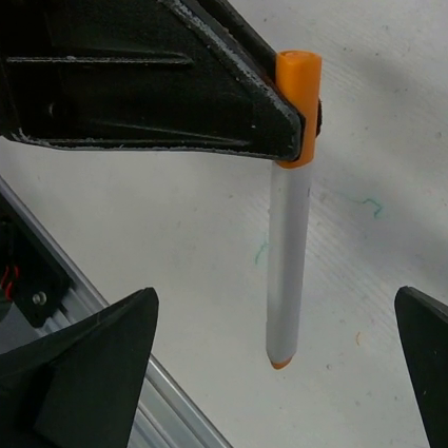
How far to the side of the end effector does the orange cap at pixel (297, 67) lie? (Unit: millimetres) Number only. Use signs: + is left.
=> -6
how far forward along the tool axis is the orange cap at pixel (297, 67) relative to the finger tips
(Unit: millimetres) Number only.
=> 20
